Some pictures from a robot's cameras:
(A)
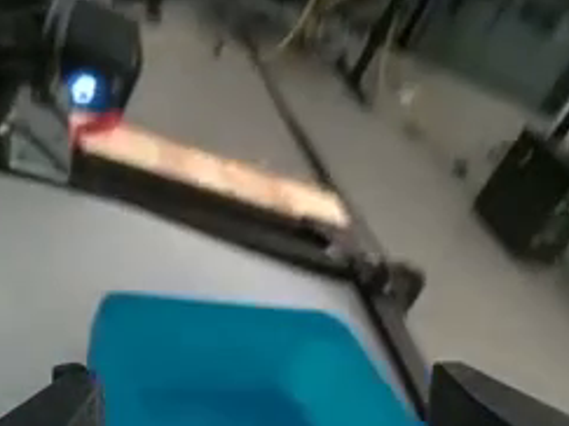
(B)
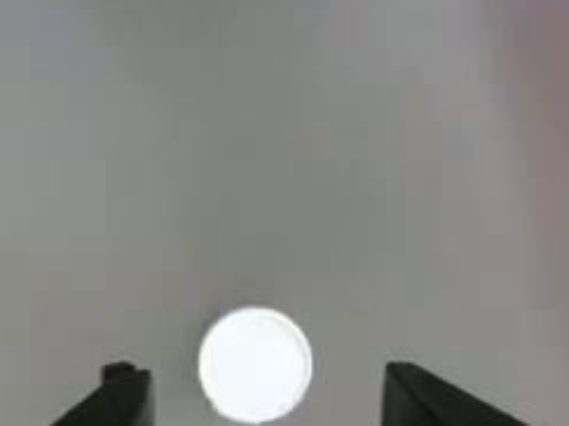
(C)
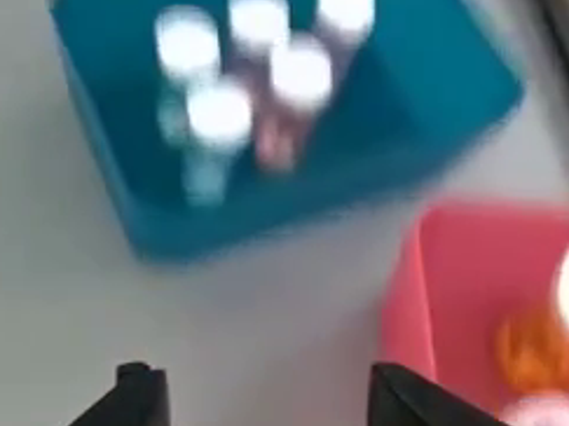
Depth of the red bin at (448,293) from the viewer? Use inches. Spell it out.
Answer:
Fourteen inches.
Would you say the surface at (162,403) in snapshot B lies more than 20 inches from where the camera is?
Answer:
No.
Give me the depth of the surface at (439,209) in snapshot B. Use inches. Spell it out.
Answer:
Ten inches.
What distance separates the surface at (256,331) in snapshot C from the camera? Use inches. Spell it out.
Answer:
Thirteen inches.
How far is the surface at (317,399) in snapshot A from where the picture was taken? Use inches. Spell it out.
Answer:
Twenty inches.
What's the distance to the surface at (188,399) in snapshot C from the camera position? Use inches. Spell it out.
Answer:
Twelve inches.
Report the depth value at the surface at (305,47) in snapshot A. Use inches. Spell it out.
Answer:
One hundred seventy-six inches.
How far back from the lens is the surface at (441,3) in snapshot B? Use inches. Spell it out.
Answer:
Ten inches.
